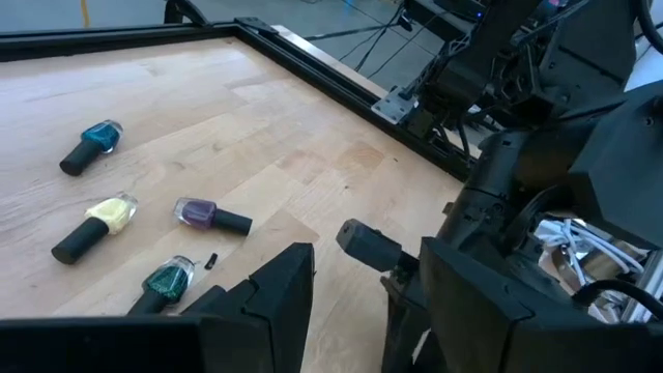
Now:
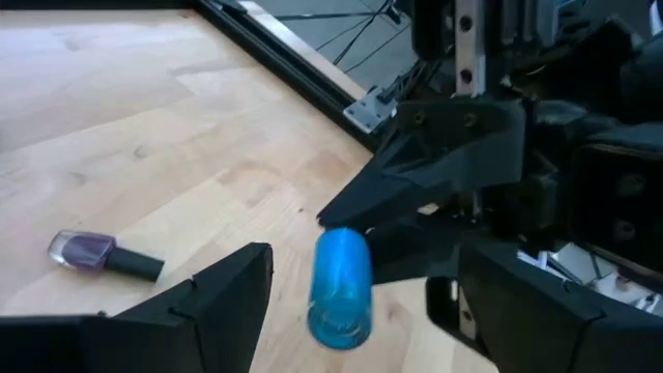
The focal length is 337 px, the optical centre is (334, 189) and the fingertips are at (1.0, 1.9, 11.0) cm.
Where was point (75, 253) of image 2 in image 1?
[192, 211]
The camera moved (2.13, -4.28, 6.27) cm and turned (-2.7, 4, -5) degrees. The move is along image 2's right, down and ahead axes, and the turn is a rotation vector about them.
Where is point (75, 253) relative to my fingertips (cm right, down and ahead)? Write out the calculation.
In image 1: (192, 211)
Lens distortion: small
Without the rotation = (192, 211) rotated by (2.7, -4, 5) degrees = (163, 182)
Parallax in x = 163 − 75 = 88 px
Pixels from centre = 163 − 334 = -171 px
Depth = (focal length × move right − pixels from centre × move ahead) ÷ parallax = (337 × 2.13 − (-171) × 6.27) ÷ 88 = (717.81 − (-1072.17)) ÷ 88 = 1789.98 ÷ 88 = 20.3 cm
Right of the camera ≈ -15.8 cm
Down from the camera ≈ 3.9 cm
Offset = (right, down, depth) − fingertips = (-15.8, 3.9, 20.3) − (1.0, 1.9, 11.0) = (-16.8, 2.0, 9.3) cm
Between the fingers? no
